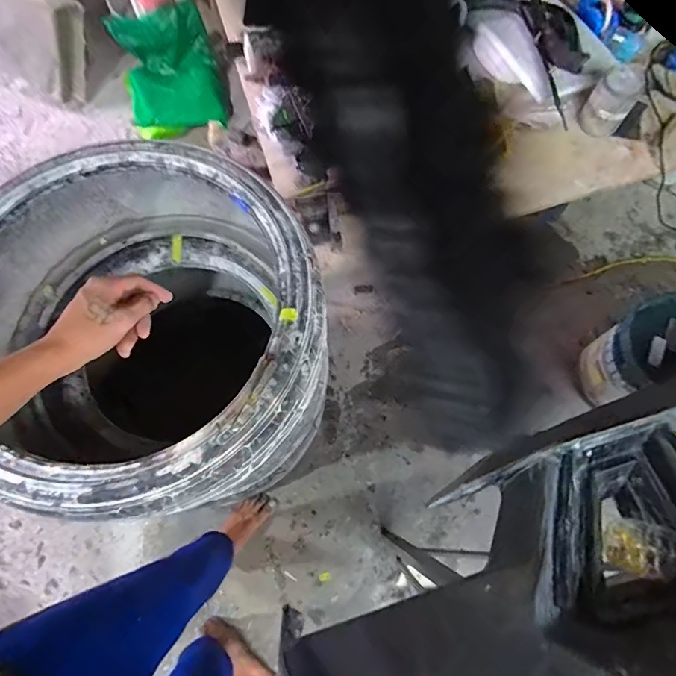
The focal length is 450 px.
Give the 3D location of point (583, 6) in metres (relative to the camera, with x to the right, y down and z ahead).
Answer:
(0.721, -0.976, 1.323)

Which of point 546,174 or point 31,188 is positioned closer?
point 31,188

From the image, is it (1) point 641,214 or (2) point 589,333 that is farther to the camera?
(1) point 641,214

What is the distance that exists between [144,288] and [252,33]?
124.8 centimetres

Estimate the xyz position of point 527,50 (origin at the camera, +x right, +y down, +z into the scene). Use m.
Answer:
(0.514, -0.778, 1.217)

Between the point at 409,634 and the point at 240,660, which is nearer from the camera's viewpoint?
the point at 409,634

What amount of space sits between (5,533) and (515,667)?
1.36 meters

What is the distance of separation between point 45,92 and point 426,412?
5.982 feet

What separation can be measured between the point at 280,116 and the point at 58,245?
612mm

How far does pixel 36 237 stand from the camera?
88.7 cm

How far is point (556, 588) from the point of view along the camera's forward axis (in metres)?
0.49

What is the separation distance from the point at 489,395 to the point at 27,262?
1.25m

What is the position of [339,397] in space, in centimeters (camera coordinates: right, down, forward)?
(0.3, 18.3, 139.2)

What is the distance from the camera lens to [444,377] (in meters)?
1.46

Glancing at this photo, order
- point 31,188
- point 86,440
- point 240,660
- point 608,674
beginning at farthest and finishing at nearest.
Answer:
point 240,660 → point 86,440 → point 31,188 → point 608,674

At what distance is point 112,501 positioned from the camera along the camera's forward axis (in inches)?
23.63

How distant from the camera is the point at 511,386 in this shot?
4.587ft

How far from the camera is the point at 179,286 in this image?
117.9 centimetres

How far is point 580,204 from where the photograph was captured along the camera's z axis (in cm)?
163.9

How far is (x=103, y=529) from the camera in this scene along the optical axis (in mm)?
1262

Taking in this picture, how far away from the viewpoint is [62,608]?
1.783ft

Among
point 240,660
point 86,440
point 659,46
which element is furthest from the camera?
point 659,46

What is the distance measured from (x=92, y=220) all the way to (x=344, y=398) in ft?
2.70
